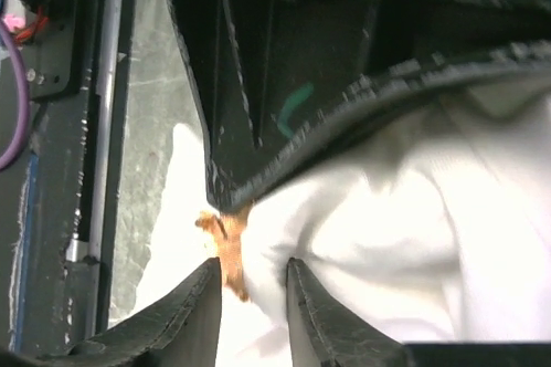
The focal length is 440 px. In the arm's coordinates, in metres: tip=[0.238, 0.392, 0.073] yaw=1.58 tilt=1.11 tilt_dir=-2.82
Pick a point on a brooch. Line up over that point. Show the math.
Brooch: at (232, 253)
Spot straight below the gripper: (252, 267)
Gap right in the image ≈ -0.013 m
Gap up in the image ≈ 0.005 m
Image right, in the arm's axes = (cos(yaw), sin(yaw)) = (cos(1.58), sin(1.58)) = (-0.009, 1.000)
Image up, in the arm's axes = (-sin(yaw), cos(yaw)) = (-1.000, -0.009)
Move = gap right · image right + gap up · image up = -0.013 · (-0.009, 1.000) + 0.005 · (-1.000, -0.009) = (-0.005, -0.013) m
Target = tip + move = (0.238, 0.392) + (-0.005, -0.013) = (0.233, 0.379) m
Distance to move = √((-0.005)² + (-0.013)²) = 0.014 m
Lined up before moving (within 0.02 m)? 0.014 < 0.02, so yes
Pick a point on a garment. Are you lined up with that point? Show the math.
Garment: at (392, 229)
Spot straight below the gripper: (252, 267)
Gap right in the image ≈ 0.053 m
Gap up in the image ≈ 0.009 m
Image right, in the arm's axes = (cos(yaw), sin(yaw)) = (cos(1.58), sin(1.58)) = (-0.009, 1.000)
Image up, in the arm's axes = (-sin(yaw), cos(yaw)) = (-1.000, -0.009)
Move = gap right · image right + gap up · image up = 0.053 · (-0.009, 1.000) + 0.009 · (-1.000, -0.009) = (-0.009, 0.053) m
Target = tip + move = (0.238, 0.392) + (-0.009, 0.053) = (0.229, 0.445) m
Distance to move = √((-0.009)² + 0.053²) = 0.054 m
Lined up (within 0.02 m)? 0.054 ≥ 0.02, so no
